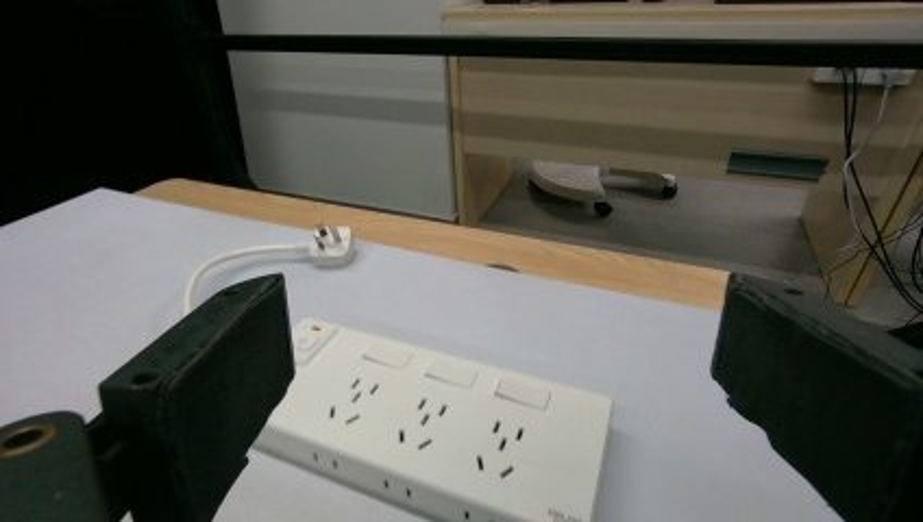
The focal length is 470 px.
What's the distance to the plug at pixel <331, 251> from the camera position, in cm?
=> 42.2 centimeters, roughly.
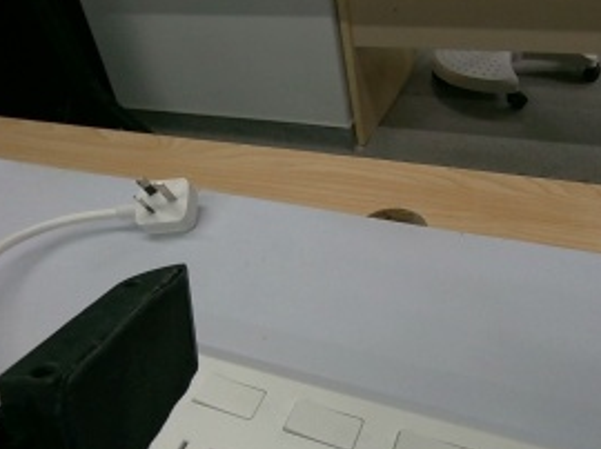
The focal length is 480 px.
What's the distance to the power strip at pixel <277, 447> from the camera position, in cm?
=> 18.3 centimeters, roughly.
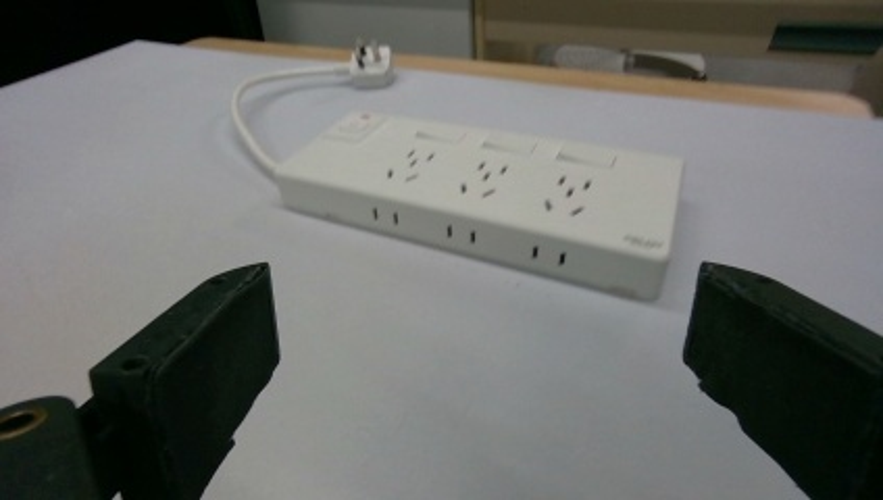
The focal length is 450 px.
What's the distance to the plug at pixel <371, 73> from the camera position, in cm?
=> 39.5 centimeters, roughly.
